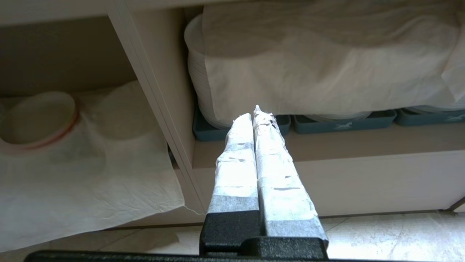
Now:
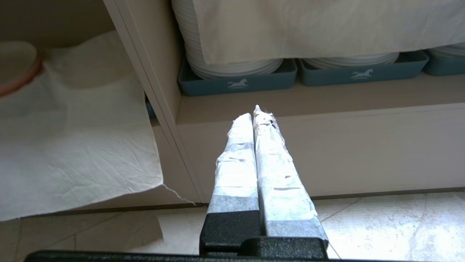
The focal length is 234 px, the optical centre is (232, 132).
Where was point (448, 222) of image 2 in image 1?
[421, 240]
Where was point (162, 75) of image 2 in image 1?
[184, 134]
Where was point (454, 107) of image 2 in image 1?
[416, 154]
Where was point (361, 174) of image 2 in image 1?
[346, 200]
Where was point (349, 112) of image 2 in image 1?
[332, 159]
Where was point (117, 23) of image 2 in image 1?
[155, 108]
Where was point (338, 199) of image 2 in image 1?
[327, 219]
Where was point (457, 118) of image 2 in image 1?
[420, 161]
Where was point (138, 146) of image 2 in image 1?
[162, 185]
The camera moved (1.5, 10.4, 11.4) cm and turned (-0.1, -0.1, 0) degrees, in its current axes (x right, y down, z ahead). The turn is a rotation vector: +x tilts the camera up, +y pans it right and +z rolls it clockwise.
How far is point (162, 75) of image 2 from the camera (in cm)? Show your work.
In image 1: (184, 134)
Lens distortion: small
With the camera's turn undone = (184, 134) rotated by (0.1, 0.1, 0) degrees = (184, 134)
Disparity in y = 134 - 75 = 59 px
Pixels from centre = 134 - 132 = 2 px
Depth = (focal length × move down - pixels from centre × move ahead) / disparity = (234 × 10.4 - 2 × 11.4) / 59 = (2433.6 - 22.8) / 59 = 2410.8 / 59 = 40.9 cm
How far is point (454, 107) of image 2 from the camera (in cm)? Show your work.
In image 1: (416, 154)
Lens distortion: small
With the camera's turn undone = (416, 154) rotated by (0.1, 0.1, 0) degrees = (417, 154)
Disparity in y = 154 - 107 = 47 px
Pixels from centre = 154 - 132 = 22 px
Depth = (focal length × move down - pixels from centre × move ahead) / disparity = (234 × 10.4 - 22 × 11.4) / 47 = (2433.6 - 250.8) / 47 = 2182.8 / 47 = 46.4 cm
